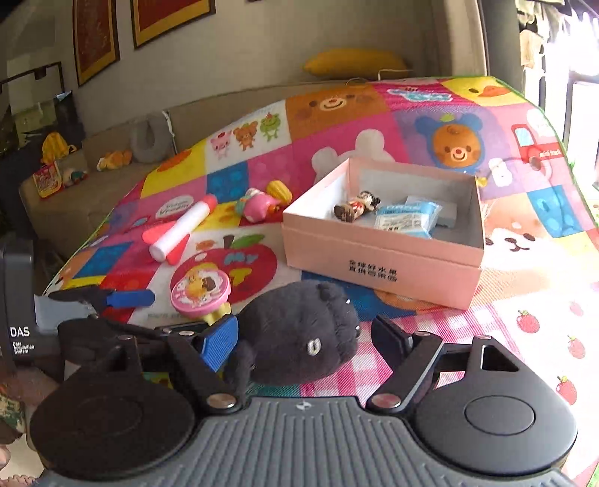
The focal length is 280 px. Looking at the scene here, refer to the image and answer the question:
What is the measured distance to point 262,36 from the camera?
107.2 centimetres

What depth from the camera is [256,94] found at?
42.10 inches

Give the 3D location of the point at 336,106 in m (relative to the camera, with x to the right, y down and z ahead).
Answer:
(0.061, -0.281, 0.479)

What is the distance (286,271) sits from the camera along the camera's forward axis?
30.9cm

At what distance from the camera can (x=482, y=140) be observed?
37.7 centimetres

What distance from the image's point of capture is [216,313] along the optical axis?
0.224 meters

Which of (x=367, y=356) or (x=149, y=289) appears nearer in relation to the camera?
(x=367, y=356)

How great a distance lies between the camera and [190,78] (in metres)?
1.281

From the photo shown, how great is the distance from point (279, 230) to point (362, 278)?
0.520ft

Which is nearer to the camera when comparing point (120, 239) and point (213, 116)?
point (120, 239)

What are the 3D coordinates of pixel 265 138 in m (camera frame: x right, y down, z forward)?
(-0.076, -0.229, 0.517)

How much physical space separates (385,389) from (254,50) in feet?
4.994

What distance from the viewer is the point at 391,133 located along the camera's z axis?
0.428m

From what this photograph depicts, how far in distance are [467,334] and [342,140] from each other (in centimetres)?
37.6

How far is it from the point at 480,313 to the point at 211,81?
1.595m

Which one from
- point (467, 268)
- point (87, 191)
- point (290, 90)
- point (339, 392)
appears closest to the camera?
point (339, 392)

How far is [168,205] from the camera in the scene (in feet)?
1.755

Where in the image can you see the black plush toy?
[300,337]

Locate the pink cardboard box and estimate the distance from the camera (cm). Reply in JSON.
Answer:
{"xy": [377, 262], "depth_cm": 25.0}
